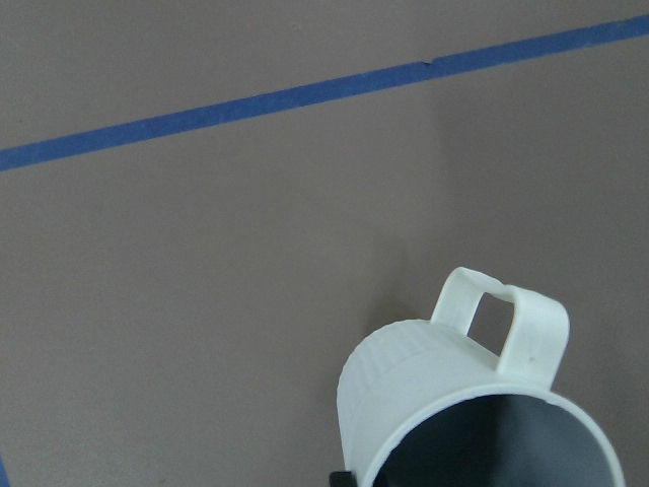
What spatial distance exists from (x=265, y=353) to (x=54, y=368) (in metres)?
0.109

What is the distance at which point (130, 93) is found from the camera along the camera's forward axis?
231 mm

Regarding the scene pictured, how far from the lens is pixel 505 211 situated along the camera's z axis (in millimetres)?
249

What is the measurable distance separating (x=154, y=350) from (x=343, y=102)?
0.161 m

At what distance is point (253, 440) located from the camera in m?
0.256

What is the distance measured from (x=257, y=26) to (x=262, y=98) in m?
0.034

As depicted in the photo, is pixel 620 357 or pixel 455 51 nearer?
pixel 455 51

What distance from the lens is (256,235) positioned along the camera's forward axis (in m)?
0.243

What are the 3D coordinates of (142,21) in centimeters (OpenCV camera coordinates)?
(-8.8, -10.8, 22.7)

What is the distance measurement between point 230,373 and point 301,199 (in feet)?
0.327

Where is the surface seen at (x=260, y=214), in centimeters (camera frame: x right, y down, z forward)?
(-3.3, -1.6, 24.2)

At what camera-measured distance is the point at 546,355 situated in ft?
0.544

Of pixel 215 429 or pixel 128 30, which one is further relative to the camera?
pixel 215 429

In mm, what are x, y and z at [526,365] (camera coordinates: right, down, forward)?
(71, 42, 166)

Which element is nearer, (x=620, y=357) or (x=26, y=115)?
(x=26, y=115)

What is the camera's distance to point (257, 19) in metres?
0.230

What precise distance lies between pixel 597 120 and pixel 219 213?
203 millimetres

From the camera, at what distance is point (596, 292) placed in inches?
10.12

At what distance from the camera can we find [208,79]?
0.232 metres

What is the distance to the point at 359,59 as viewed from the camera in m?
0.235

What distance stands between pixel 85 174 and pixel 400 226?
16.1 cm
